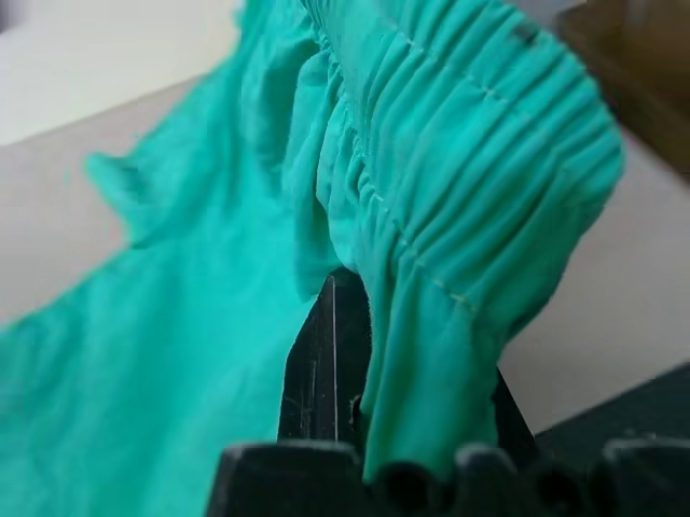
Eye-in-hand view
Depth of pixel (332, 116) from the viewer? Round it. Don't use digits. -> four inches
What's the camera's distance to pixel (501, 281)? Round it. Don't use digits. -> three inches
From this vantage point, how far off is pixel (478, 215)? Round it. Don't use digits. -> three inches
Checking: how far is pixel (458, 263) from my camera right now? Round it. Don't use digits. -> three inches
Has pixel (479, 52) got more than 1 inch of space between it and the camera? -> yep
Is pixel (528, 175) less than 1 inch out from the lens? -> nope
